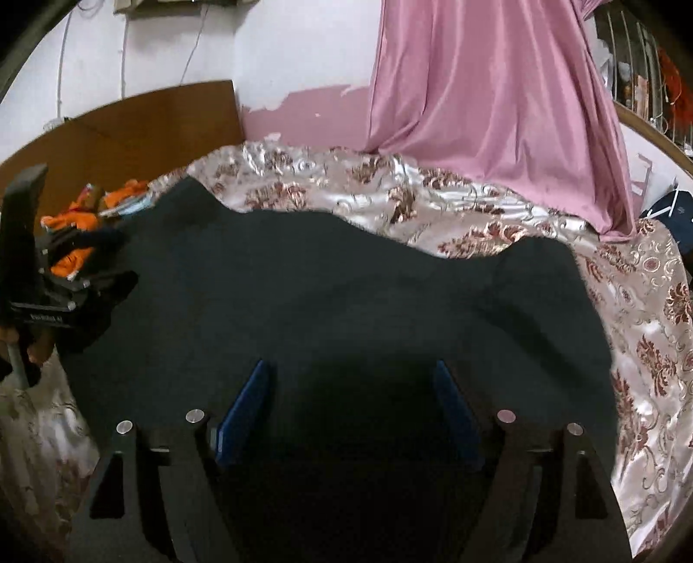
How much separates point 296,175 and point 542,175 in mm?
891

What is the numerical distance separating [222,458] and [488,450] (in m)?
0.08

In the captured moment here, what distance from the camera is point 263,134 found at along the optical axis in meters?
1.25

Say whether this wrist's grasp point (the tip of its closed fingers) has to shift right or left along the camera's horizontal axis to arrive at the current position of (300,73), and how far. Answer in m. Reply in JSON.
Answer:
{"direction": "left", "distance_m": 0.234}

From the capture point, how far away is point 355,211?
47.0cm

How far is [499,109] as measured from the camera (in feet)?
2.23

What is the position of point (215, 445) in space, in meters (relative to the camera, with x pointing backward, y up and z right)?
(-0.064, -0.046, -0.040)

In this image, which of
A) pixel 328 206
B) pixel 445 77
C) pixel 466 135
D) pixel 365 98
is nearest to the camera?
pixel 328 206

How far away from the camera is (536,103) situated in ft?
1.74

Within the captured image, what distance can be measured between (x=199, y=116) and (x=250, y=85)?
0.35 meters

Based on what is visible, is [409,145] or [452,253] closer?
[452,253]

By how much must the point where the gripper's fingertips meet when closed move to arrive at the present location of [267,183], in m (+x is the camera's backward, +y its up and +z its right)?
(-0.408, 0.280, -0.181)

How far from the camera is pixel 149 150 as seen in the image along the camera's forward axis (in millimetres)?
800

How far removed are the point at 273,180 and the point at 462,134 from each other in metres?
0.73

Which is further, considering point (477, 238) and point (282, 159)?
point (282, 159)

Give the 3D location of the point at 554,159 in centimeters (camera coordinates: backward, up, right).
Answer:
(-62.0, 45.6, 69.8)

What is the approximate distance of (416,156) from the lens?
93.0 cm

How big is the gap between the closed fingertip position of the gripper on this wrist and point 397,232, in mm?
361

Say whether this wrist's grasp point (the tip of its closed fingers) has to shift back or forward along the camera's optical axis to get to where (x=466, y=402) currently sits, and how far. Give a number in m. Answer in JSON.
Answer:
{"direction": "back", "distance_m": 0.044}

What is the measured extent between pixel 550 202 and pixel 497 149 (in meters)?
0.28

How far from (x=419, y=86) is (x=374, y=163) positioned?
0.40m

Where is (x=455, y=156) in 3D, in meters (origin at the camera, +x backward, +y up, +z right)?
(-0.883, 0.535, 0.417)

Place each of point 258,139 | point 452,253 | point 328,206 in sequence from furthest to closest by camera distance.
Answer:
point 258,139, point 328,206, point 452,253

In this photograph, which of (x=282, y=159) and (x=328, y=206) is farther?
(x=282, y=159)

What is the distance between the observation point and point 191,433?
0.208 feet

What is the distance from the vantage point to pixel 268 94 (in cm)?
108.2

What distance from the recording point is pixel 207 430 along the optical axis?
68 millimetres
